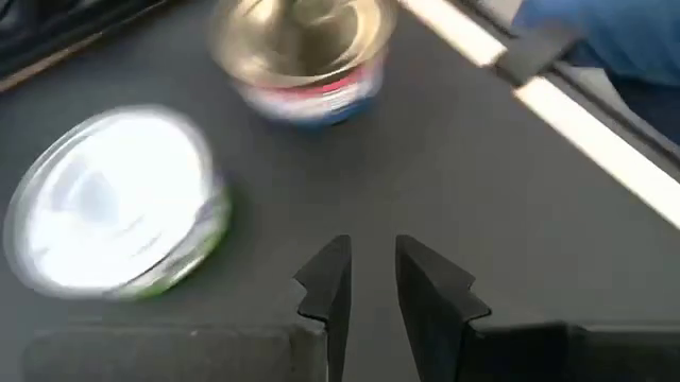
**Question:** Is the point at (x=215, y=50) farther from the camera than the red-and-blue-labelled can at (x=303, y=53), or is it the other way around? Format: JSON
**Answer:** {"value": "point at (x=215, y=50)"}

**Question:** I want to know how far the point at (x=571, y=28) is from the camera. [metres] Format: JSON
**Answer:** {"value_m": 0.206}

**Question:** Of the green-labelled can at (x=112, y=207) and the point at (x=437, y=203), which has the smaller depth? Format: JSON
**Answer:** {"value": "green-labelled can at (x=112, y=207)"}

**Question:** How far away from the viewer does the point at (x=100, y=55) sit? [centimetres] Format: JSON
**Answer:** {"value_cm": 23.1}

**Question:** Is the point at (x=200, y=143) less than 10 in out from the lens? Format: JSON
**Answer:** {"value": true}

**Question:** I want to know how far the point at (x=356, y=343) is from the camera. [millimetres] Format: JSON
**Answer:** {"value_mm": 152}

